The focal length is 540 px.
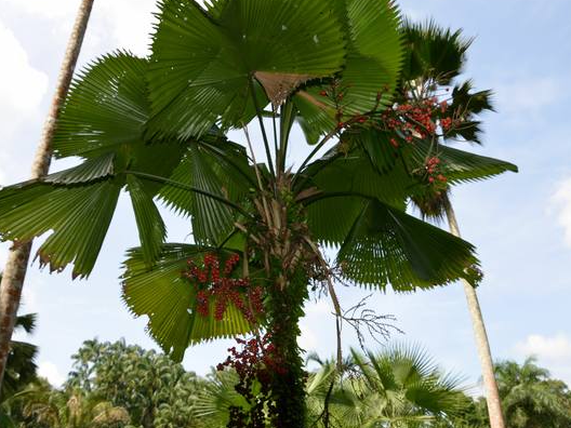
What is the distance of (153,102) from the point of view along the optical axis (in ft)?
12.9

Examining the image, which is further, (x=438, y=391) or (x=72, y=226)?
(x=438, y=391)

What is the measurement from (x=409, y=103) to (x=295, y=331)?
187cm

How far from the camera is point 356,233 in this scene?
17.0 ft

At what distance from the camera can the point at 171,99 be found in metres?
3.89

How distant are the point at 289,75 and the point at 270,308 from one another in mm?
1709

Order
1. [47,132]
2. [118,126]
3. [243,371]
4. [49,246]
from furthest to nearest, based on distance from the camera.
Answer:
[47,132] → [118,126] → [49,246] → [243,371]

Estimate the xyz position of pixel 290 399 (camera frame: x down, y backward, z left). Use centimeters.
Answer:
(125, -364, -3)

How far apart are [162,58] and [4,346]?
3034 mm

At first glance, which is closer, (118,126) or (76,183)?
(76,183)

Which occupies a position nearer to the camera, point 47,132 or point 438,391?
point 47,132

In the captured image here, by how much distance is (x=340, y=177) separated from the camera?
5724 millimetres

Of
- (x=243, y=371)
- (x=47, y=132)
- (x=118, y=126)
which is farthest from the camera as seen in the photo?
(x=47, y=132)

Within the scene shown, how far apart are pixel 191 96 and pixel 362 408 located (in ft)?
19.2

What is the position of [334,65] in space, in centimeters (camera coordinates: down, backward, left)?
(-105, -380, -35)

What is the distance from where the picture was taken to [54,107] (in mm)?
5852

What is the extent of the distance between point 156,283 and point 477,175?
3.31m

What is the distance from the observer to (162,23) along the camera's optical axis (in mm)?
3549

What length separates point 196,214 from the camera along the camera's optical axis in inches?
190

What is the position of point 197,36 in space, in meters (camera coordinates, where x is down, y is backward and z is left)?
(-1.22, -3.65, 0.60)

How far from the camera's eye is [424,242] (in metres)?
5.09

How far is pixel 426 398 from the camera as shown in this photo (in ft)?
24.5

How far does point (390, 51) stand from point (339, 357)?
2.74 metres
